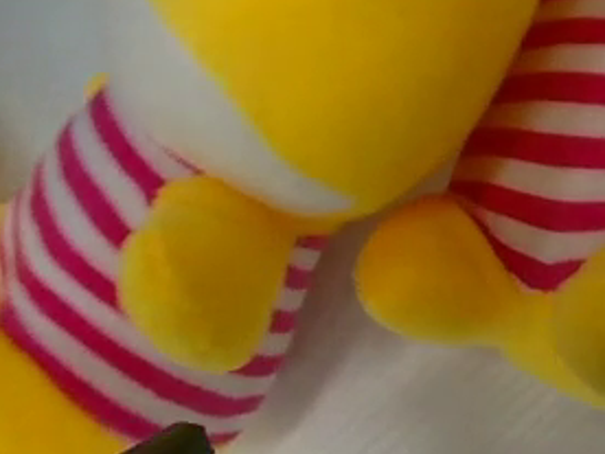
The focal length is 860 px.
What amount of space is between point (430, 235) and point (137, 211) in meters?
0.059

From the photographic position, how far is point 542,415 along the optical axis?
0.720 feet

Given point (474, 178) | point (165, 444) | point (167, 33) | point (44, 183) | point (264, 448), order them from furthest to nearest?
point (264, 448), point (44, 183), point (474, 178), point (167, 33), point (165, 444)

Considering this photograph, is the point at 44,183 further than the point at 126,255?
Yes

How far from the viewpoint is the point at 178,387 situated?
188 millimetres

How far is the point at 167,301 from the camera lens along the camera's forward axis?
0.515 ft

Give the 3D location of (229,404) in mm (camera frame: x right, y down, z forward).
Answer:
(-17, 41, 202)

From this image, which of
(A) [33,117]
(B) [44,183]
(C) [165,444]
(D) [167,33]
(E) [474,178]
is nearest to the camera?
(C) [165,444]

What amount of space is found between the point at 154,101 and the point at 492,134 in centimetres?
6.5

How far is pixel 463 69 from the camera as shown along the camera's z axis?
144 millimetres

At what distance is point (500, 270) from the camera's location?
17.4 centimetres

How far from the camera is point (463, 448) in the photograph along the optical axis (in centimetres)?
22.5

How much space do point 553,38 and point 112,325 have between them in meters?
0.106

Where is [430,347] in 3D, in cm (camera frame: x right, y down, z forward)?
(3.5, 3.3, 23.4)

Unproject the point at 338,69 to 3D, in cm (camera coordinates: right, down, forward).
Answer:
(0.6, -2.5, 14.0)

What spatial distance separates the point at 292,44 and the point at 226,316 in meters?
0.049

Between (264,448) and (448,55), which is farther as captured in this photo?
(264,448)

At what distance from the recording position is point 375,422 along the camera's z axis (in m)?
0.235

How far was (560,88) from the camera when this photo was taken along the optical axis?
0.166 m

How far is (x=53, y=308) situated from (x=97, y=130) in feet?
0.126

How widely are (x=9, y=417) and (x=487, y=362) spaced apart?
117 millimetres

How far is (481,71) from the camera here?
14.8cm

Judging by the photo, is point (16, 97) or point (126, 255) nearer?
point (126, 255)
